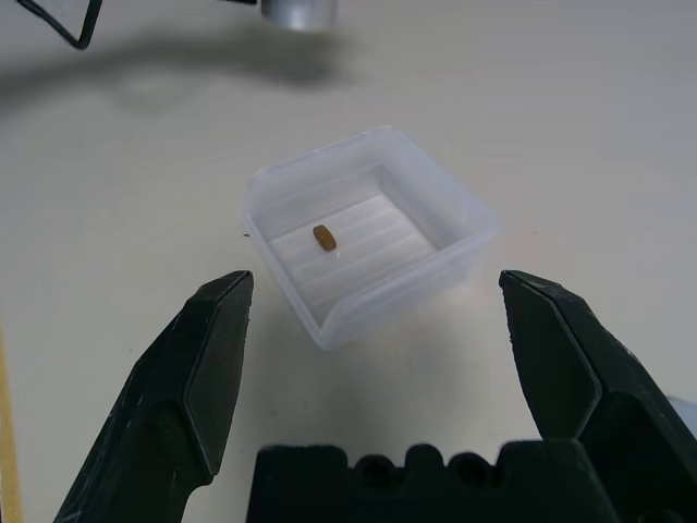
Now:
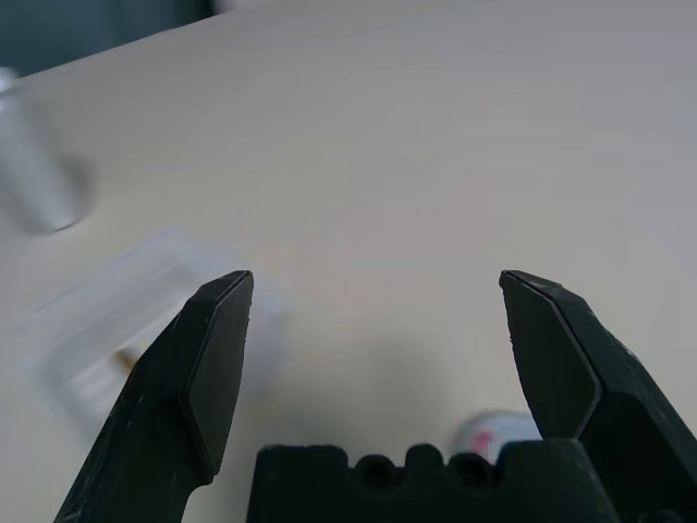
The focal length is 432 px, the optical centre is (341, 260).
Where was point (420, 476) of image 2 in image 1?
on the gripper
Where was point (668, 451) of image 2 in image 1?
on the gripper
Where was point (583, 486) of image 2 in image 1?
on the gripper
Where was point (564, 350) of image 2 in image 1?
on the gripper
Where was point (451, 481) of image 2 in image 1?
on the gripper
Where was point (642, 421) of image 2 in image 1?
on the gripper
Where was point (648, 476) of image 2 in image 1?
on the gripper
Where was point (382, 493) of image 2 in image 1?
on the gripper
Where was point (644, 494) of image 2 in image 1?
on the gripper
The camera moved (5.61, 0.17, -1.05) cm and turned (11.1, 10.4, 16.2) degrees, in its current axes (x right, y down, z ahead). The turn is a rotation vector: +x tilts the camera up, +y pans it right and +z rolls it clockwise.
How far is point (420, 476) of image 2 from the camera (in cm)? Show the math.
Match in image 1: it moves with the camera, so can't triangulate
Depth ~ 5.9 cm
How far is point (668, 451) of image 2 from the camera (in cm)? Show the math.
Match in image 1: it moves with the camera, so can't triangulate
Depth ~ 6.5 cm
